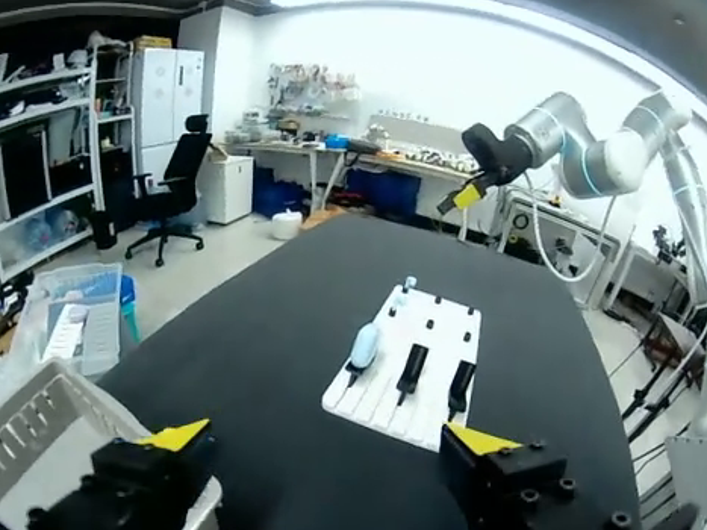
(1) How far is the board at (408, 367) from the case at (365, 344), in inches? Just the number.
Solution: 2.4
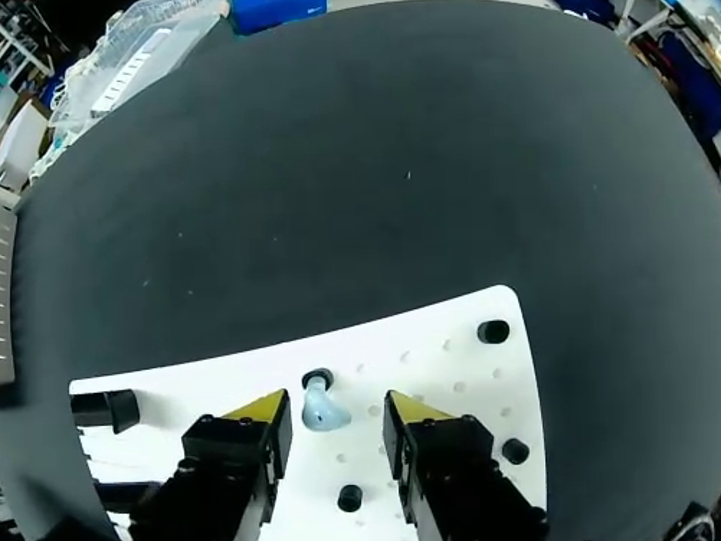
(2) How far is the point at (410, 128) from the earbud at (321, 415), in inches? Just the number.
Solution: 6.2
